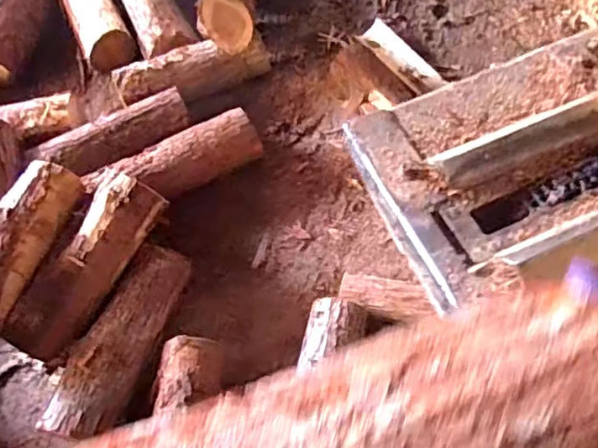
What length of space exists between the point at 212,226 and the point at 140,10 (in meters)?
0.89

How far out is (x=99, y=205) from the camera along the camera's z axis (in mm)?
1479

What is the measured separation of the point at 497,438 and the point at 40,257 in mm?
1384

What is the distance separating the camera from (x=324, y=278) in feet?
5.24

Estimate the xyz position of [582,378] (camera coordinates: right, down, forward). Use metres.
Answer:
(0.150, 0.082, 0.316)

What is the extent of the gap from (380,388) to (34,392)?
4.698 ft

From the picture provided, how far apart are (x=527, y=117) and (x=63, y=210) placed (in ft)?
3.90

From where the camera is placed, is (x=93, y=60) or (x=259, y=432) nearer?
(x=259, y=432)

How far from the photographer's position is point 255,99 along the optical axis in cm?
192.1

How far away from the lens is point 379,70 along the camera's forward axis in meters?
1.80

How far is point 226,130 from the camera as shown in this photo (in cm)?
170.4

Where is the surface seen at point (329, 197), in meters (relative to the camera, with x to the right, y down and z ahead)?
(0.089, -0.078, 1.705)

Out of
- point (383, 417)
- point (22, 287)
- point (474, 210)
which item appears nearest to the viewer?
point (383, 417)

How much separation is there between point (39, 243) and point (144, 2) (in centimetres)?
103.7

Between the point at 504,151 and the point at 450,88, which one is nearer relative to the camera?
the point at 504,151

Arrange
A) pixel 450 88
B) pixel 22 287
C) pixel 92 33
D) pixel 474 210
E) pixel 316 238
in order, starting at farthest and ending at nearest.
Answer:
1. pixel 92 33
2. pixel 316 238
3. pixel 22 287
4. pixel 450 88
5. pixel 474 210

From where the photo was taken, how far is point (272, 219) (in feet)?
5.61

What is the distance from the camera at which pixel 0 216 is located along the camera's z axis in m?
1.45

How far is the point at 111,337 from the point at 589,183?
109.9 cm

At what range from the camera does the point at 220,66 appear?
1.91 meters

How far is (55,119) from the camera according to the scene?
6.205ft

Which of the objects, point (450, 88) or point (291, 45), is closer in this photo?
point (450, 88)

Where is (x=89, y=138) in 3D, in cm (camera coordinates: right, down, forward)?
(-60.4, -25.2, 173.4)
